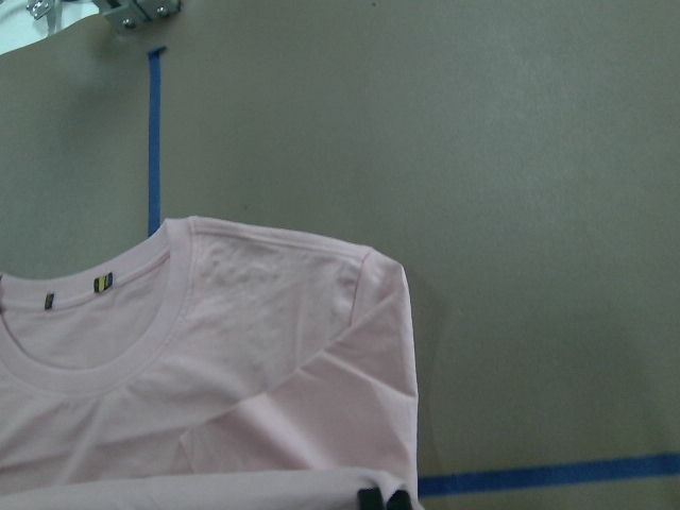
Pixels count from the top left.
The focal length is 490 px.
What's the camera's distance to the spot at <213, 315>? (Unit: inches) 13.0 in
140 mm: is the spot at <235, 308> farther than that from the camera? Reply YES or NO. YES
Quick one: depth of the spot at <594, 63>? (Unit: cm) 30.7 cm
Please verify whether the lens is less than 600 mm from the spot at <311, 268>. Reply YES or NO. YES
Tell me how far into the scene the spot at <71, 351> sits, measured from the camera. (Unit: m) 0.352 m
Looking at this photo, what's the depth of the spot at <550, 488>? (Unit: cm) 25.2 cm
